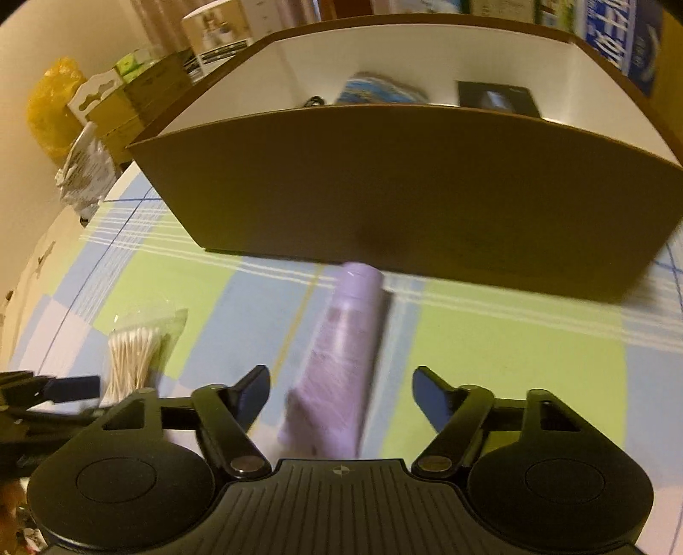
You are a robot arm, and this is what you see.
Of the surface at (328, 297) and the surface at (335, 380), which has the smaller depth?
The surface at (335, 380).
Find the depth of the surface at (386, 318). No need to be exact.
195 mm.
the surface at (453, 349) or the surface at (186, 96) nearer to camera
The surface at (453, 349).
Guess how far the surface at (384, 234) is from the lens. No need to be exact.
179 mm.
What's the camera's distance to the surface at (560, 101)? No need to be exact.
239 mm.
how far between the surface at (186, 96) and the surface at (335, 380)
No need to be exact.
244 mm.
